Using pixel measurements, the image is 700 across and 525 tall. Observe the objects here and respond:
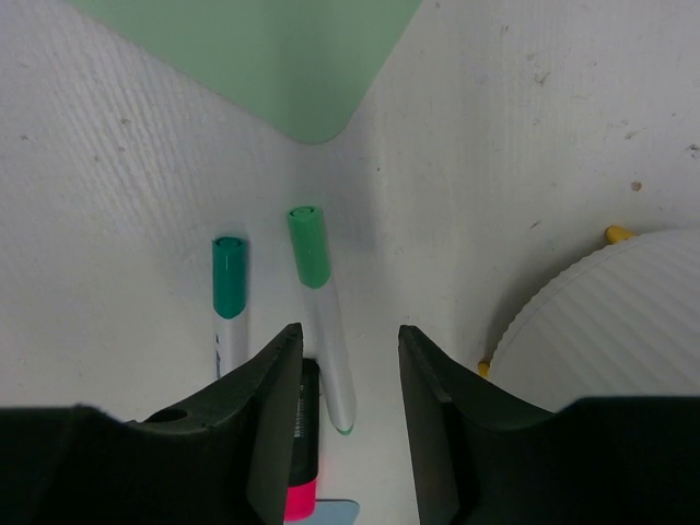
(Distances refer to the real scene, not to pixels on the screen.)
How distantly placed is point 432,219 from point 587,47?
8.1 cm

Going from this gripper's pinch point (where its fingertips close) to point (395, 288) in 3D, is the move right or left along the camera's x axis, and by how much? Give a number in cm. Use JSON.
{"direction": "right", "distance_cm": 1.9}

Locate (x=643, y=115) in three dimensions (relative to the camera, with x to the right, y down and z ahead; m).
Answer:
(0.113, -0.059, 0.167)

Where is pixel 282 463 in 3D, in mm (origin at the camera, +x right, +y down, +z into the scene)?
(-17, 47, 103)

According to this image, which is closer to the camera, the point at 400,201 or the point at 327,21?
the point at 327,21

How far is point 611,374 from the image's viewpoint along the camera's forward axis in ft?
0.44

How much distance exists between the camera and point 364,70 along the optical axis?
0.460ft

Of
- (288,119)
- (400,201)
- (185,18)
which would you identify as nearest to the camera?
(185,18)

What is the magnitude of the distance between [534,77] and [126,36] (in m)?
0.13

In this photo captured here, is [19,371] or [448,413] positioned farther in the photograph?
[19,371]

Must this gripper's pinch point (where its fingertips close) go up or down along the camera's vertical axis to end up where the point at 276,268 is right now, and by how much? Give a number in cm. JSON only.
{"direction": "up", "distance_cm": 2.2}

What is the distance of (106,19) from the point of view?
0.12 m

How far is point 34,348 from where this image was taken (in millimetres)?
172

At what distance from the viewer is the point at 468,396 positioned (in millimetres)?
82

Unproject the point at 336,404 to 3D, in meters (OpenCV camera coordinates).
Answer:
(-0.009, 0.069, 0.213)

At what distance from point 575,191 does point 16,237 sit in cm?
21.4

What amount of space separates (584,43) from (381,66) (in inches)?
2.88

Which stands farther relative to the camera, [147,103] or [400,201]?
[400,201]

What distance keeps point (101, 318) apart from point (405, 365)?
125 millimetres

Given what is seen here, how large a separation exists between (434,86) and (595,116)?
2.63 inches

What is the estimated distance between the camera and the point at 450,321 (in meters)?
0.20

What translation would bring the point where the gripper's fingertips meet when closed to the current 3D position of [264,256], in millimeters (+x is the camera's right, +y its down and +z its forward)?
(-34, -27, 21)

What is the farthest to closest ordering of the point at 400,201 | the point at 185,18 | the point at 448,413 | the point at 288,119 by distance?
the point at 400,201, the point at 288,119, the point at 185,18, the point at 448,413

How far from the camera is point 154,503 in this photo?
4.5 centimetres

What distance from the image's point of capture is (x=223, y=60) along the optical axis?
0.432ft

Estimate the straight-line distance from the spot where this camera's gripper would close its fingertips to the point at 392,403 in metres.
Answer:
0.10

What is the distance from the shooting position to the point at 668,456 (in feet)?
0.10
